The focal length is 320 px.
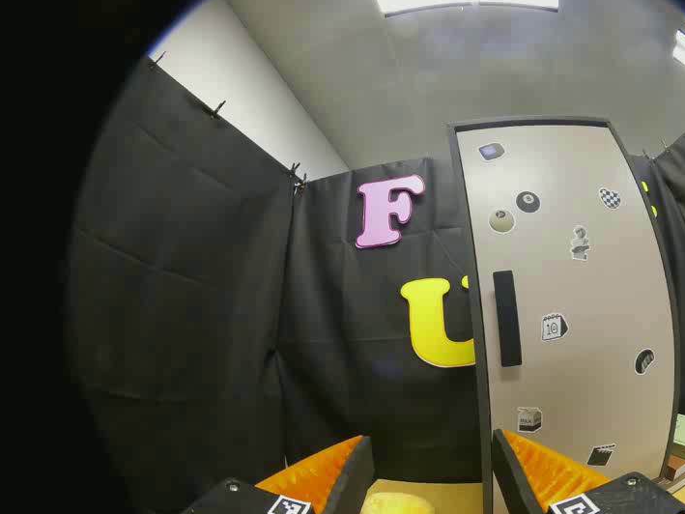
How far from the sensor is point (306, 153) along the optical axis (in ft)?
8.333

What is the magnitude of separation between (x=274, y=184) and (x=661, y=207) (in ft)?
6.221

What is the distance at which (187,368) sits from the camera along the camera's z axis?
0.904 m

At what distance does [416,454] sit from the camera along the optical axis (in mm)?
836

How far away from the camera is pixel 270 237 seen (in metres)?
1.437

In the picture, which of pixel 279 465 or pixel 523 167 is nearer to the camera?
pixel 523 167

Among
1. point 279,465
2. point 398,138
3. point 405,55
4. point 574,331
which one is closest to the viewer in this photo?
point 574,331

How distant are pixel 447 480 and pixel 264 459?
70.8 cm

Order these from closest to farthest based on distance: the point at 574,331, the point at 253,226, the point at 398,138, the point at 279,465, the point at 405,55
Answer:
the point at 574,331
the point at 279,465
the point at 253,226
the point at 405,55
the point at 398,138

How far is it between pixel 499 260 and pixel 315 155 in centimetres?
249.0

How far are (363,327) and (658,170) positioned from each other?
64.72 inches

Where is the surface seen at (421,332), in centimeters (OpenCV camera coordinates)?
(25.8, 28.8, 97.0)

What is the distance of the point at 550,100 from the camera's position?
183.5 centimetres

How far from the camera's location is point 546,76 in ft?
5.359

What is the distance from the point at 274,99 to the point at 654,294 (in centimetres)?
265.6

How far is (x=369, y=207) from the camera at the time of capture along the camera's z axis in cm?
131.2

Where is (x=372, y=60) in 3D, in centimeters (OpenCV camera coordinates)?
(8.5, -179.2, 198.7)

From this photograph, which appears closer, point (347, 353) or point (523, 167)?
point (523, 167)

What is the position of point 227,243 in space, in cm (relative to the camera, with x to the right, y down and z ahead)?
(-48.5, -7.0, 122.0)

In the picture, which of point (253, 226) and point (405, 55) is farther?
point (405, 55)

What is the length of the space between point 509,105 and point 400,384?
2561mm

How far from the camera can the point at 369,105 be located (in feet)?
8.201

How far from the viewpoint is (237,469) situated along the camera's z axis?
83.1 cm
